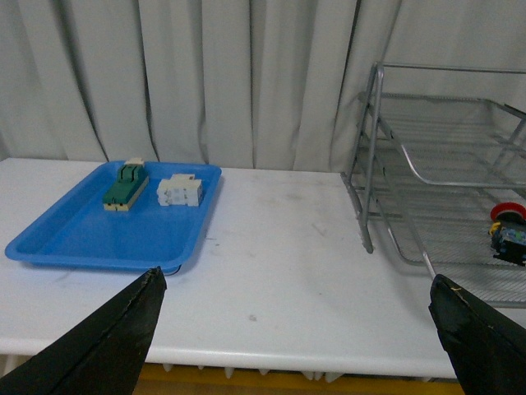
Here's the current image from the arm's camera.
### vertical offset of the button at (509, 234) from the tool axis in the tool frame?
14.6 cm down

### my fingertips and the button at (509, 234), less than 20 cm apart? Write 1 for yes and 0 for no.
0

